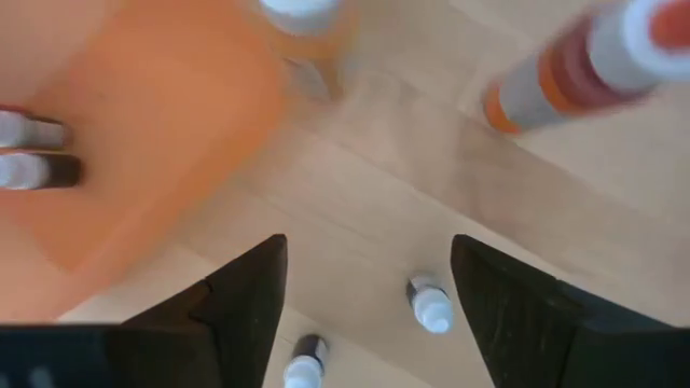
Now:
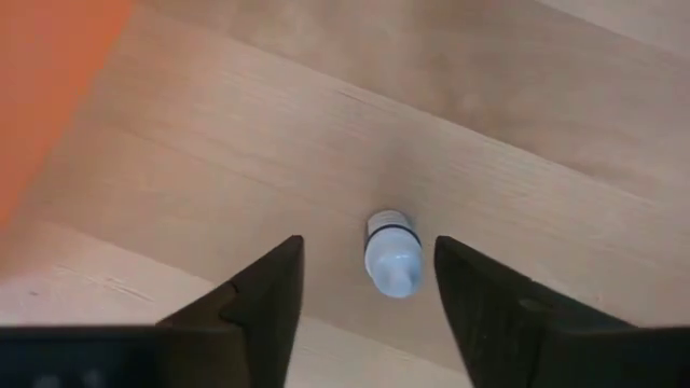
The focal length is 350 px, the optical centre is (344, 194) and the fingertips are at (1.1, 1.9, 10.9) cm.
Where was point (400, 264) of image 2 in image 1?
[439, 313]
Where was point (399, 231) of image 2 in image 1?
[437, 290]
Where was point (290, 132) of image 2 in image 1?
[367, 211]
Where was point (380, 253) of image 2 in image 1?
[426, 305]
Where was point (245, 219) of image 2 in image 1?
[325, 267]
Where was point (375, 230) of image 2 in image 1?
[418, 286]
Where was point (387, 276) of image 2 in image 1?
[432, 321]
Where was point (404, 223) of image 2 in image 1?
[437, 284]
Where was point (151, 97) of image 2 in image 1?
[277, 175]
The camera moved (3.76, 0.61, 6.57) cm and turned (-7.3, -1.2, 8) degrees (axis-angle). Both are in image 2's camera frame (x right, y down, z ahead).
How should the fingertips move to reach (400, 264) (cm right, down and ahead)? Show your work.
Same point in image 1: (439, 313)
Lens distortion: small
Without the rotation = (439, 313) rotated by (7.3, 1.2, -8) degrees = (456, 251)
Parallax in x = 456 - 400 = 56 px
Pixels from centre = 456 - 344 = 112 px
Depth = (focal length × move right - pixels from centre × move ahead) / parallax = (350 × 3.76 - 112 × 6.57) / 56 = (1316 - 735.84) / 56 = 580.16 / 56 = 10.4 cm
Right of the camera = (x - centre x) × depth / focal length = (400 - 344) × 10.4 / 350 = 1.7 cm
Down from the camera = (y - centre y) × depth / focal length = (264 - 194) × 10.4 / 350 = 2.1 cm
Offset = (right, down, depth) - fingertips = (1.7, 2.1, 10.4) - (1.1, 1.9, 10.9) = (0.6, 0.2, -0.5) cm
Between the fingers? yes
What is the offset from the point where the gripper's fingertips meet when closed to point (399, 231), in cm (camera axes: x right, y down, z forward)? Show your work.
Same point in image 1: (437, 290)
Lens distortion: small
Without the rotation = (437, 290) rotated by (7.3, 1.2, -8) degrees = (452, 230)
Parallax in x = 452 - 399 = 53 px
Pixels from centre = 452 - 344 = 108 px
Depth = (focal length × move right - pixels from centre × move ahead) / parallax = (350 × 3.76 - 108 × 6.57) / 53 = (1316 - 709.56) / 53 = 606.44 / 53 = 11.4 cm
Right of the camera = (x - centre x) × depth / focal length = (399 - 344) × 11.4 / 350 = 1.8 cm
Down from the camera = (y - centre y) × depth / focal length = (231 - 194) × 11.4 / 350 = 1.2 cm
Offset = (right, down, depth) - fingertips = (1.8, 1.2, 11.4) - (1.1, 1.9, 10.9) = (0.7, -0.7, 0.5) cm
Between the fingers? maybe
